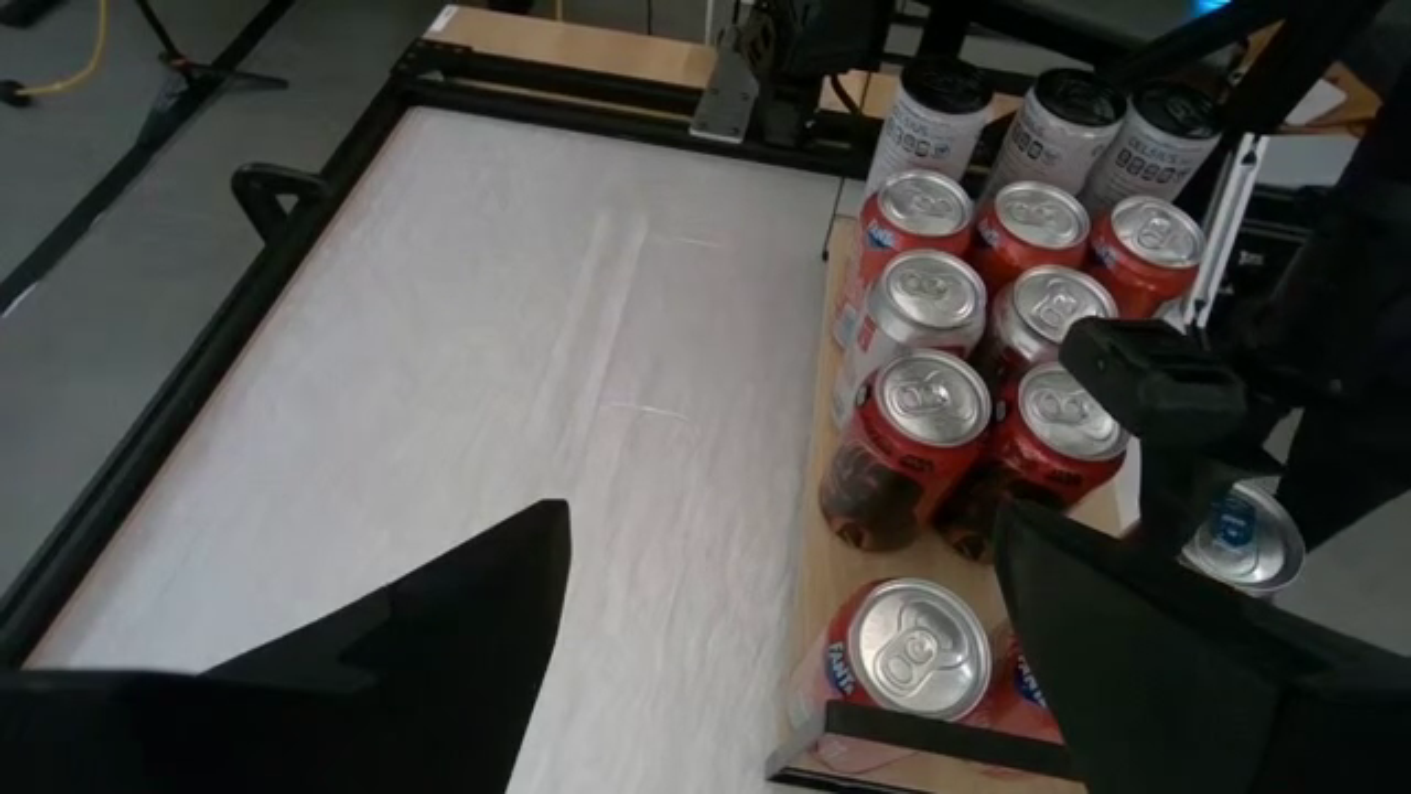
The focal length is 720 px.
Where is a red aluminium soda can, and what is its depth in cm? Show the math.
Position in the image: (1030, 228)
Edges: (975, 247), (1084, 213)
Apparent span = √((1084 − 975)² + (247 − 213)²) = 114 px
Physical span ≈ 6.7 cm
Depth = focal length × physical span ÷ apparent span = 720 × 6.7 ÷ 114 = 42.3 cm
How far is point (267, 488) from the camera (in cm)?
47.1
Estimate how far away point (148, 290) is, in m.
1.620
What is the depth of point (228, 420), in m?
0.496
